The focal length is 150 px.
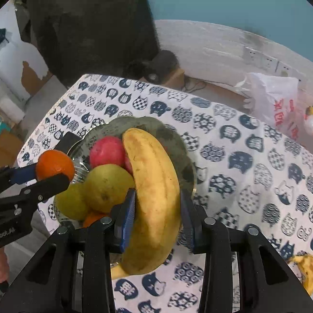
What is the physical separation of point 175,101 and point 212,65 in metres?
0.589

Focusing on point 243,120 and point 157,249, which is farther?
point 243,120

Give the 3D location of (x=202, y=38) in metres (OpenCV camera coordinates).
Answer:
(0.228, -0.584, 0.539)

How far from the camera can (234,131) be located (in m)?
0.228

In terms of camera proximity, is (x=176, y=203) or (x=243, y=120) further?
(x=243, y=120)

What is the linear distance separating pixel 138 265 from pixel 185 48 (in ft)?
2.934

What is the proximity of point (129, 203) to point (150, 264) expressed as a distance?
0.051m

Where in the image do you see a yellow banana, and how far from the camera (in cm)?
[154, 192], 10.2 cm

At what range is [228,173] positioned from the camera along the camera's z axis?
200mm

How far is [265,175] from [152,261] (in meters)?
0.201

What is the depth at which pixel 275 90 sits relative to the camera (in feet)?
1.336

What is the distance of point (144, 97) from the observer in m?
0.319

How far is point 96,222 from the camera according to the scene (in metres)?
0.074

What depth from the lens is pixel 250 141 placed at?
0.687 feet

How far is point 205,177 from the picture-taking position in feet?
0.706

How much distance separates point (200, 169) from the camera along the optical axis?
0.737 ft

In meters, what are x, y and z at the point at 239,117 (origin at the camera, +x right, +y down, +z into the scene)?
(0.151, -0.071, 0.234)

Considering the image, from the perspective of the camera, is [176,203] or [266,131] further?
[266,131]
